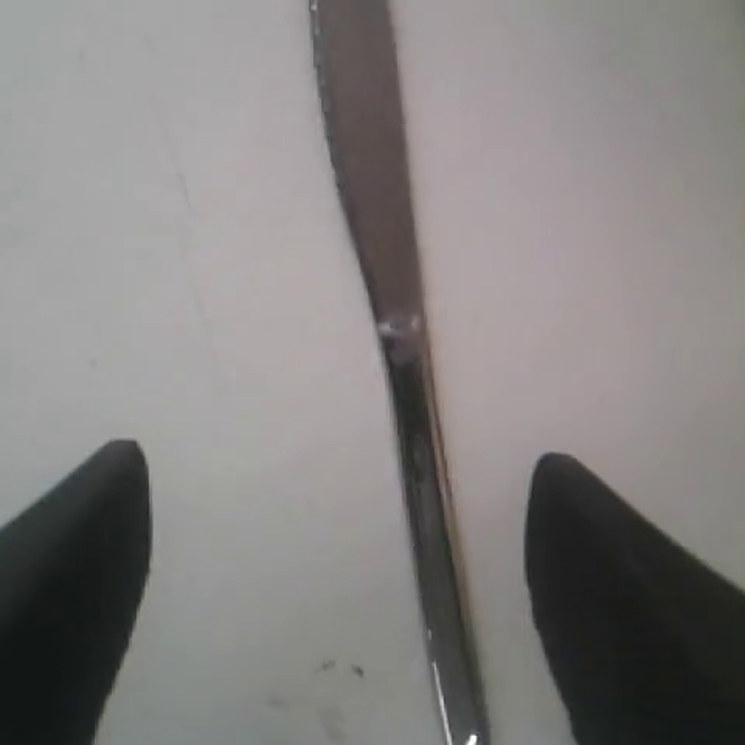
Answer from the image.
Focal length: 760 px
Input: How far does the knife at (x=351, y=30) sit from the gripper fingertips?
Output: 12.0 centimeters away.
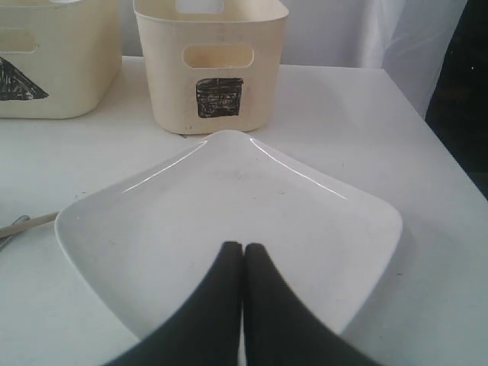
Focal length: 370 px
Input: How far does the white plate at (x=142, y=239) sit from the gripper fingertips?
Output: 24.7 centimeters away.
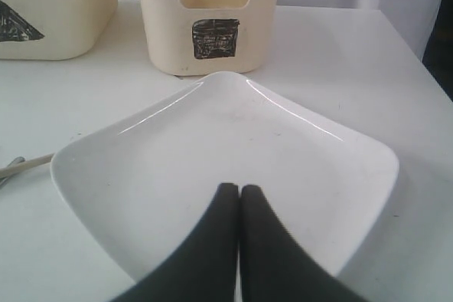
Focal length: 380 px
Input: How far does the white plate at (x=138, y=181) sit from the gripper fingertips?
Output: 24.8 centimeters away.
